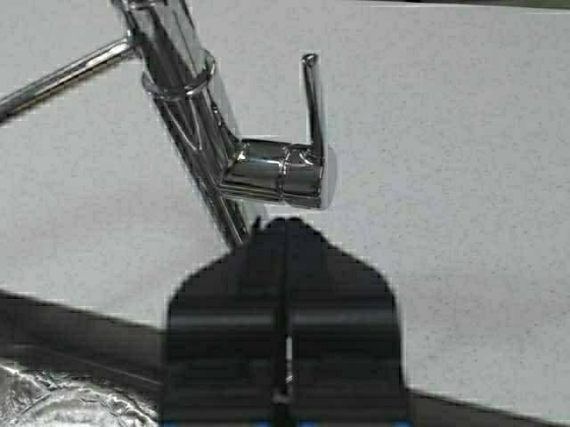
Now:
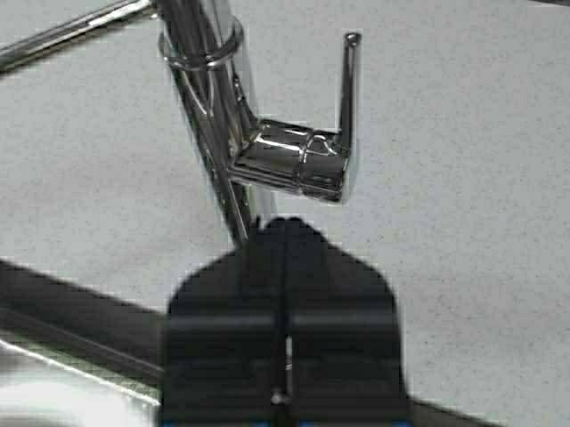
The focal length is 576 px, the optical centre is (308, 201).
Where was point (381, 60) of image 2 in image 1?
[367, 76]
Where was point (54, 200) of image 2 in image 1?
[70, 236]
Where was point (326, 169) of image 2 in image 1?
[304, 178]
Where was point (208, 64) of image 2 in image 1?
[187, 93]
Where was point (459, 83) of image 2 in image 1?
[442, 90]
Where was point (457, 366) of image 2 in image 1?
[458, 358]
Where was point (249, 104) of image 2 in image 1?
[229, 126]
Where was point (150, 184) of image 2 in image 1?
[157, 213]
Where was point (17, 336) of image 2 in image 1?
[46, 371]
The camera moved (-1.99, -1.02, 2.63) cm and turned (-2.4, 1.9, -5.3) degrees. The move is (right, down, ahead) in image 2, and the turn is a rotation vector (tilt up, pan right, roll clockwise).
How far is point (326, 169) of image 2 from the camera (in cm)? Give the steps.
Match in image 1: (304, 178)
Lens distortion: small
Corrected for the turn = (304, 178) rotated by (2.4, -1.9, 5.3) degrees = (288, 153)
Disparity in x = 288 - 326 = -38 px
Pixels from centre = 288 - 308 = -20 px
Depth = (focal length * move right - pixels from centre * move ahead) / disparity = (576 * (-1.99) - (-20) * 2.63) / (-38) = (-1146.24 - (-52.6)) / (-38) = -1093.64 / (-38) = 28.8 cm
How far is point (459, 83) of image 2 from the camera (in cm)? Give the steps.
Match in image 1: (442, 90)
Lens distortion: small
Corrected for the turn = (442, 90) rotated by (2.4, -1.9, 5.3) degrees = (434, 78)
Disparity in x = 434 - 459 = -25 px
Pixels from centre = 434 - 308 = 126 px
Depth = (focal length * move right - pixels from centre * move ahead) / disparity = (576 * (-1.99) - 126 * 2.63) / (-25) = (-1146.24 - 331.38) / (-25) = -1477.62 / (-25) = 59.1 cm
